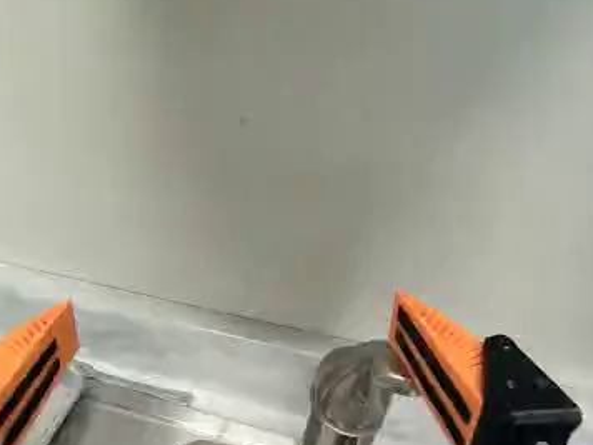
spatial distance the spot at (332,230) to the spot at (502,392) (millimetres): 214
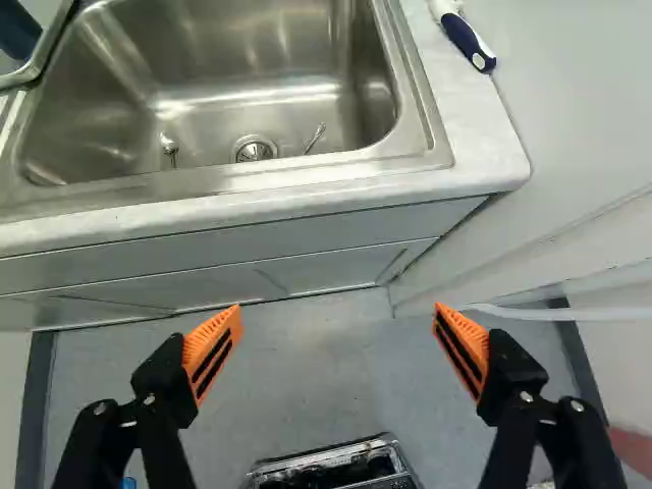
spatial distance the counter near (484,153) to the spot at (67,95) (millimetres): 646
